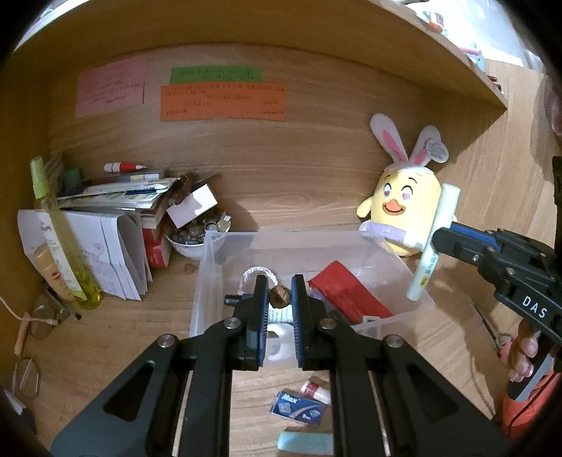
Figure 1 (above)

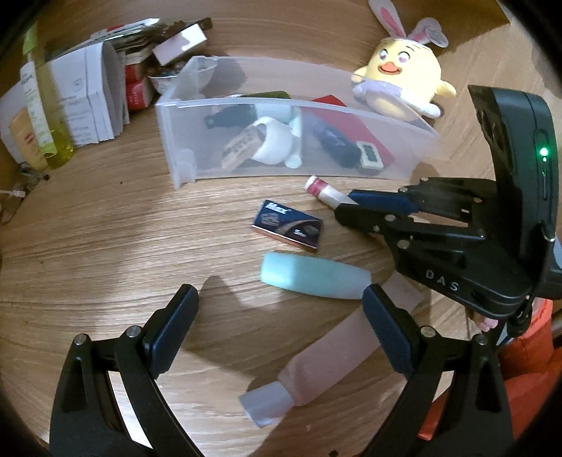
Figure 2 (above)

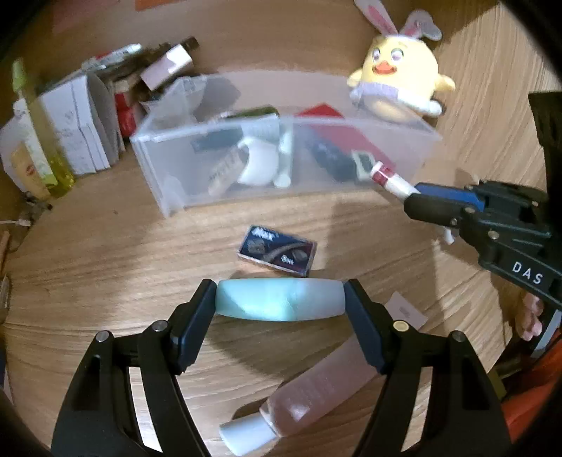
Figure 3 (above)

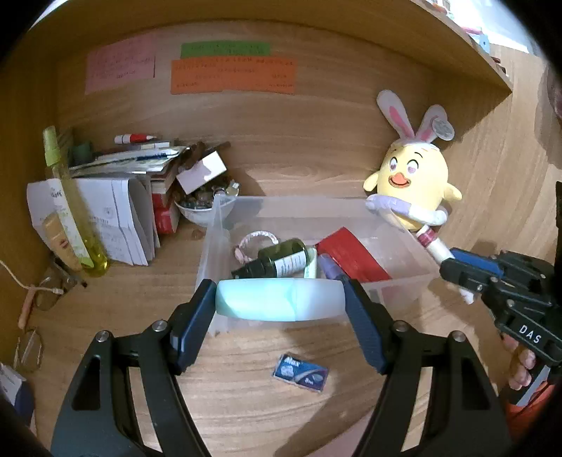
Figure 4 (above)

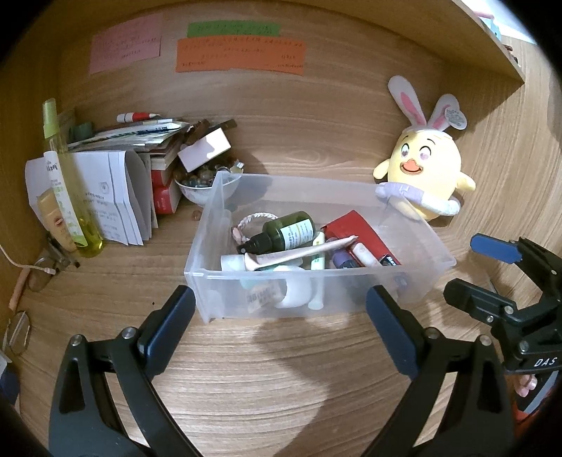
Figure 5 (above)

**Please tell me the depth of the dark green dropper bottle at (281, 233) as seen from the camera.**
Around 9.0 inches

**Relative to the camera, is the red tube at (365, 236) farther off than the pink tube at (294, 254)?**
Yes

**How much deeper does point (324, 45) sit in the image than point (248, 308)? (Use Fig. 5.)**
Around 3.2 inches

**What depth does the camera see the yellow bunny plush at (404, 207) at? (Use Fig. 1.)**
Around 12.9 inches

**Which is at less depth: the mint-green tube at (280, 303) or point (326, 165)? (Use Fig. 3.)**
The mint-green tube at (280, 303)

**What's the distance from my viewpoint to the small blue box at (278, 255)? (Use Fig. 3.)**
Around 5.6 inches

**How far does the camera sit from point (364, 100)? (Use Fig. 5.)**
Around 12.9 inches

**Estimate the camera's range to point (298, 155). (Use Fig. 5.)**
Around 15.1 inches

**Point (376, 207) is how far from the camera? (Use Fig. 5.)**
Around 12.3 inches

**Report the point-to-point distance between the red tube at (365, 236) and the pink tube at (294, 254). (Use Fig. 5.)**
Around 4.4 inches

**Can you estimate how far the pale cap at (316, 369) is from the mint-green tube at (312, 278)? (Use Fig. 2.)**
Around 2.2 inches

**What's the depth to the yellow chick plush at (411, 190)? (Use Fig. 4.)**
Around 12.7 inches

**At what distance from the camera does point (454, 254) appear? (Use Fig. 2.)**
Around 3.3 inches

